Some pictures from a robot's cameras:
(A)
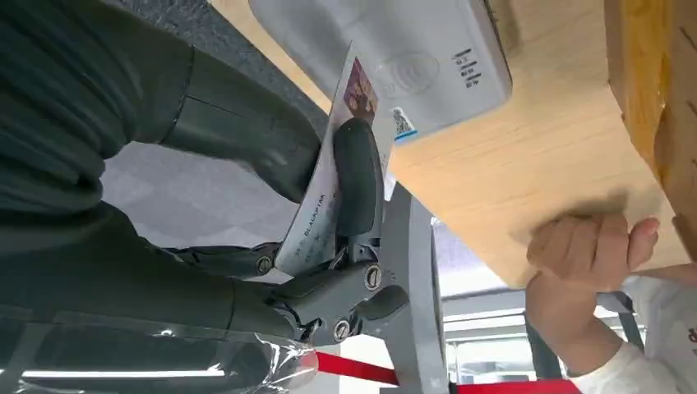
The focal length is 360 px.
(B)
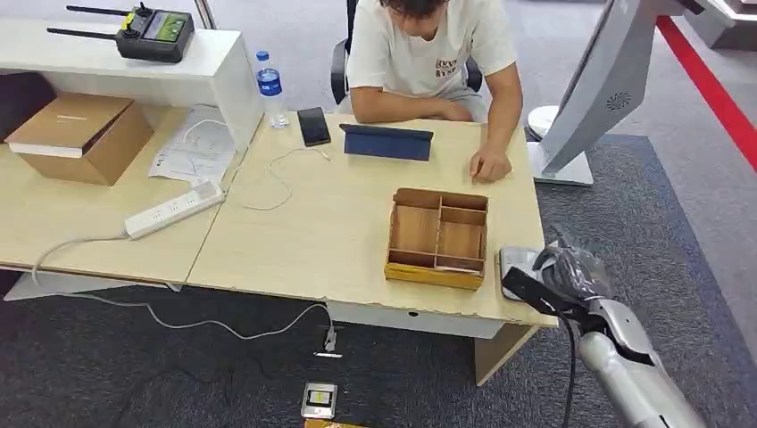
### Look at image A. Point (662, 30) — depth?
11.6 cm

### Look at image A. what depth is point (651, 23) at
12.1 cm

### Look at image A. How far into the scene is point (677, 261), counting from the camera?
49.4 cm

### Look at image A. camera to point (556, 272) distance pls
35.5 cm

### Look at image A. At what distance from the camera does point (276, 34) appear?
15.1 cm

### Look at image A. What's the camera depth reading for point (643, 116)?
15.9 cm

